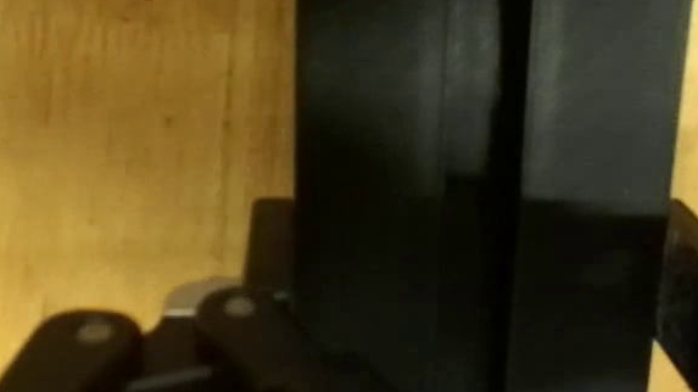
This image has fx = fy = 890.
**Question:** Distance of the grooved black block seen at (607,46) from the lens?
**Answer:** Roughly 14.8 cm.

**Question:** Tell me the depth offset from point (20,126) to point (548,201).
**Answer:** Roughly -4.5 cm.

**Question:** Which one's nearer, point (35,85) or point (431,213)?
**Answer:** Point (431,213).

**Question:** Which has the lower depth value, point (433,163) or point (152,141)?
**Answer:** Point (433,163).

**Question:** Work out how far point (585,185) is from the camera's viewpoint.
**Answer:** Roughly 15.4 cm.

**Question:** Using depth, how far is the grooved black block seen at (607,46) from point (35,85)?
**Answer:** Roughly 12.3 cm.

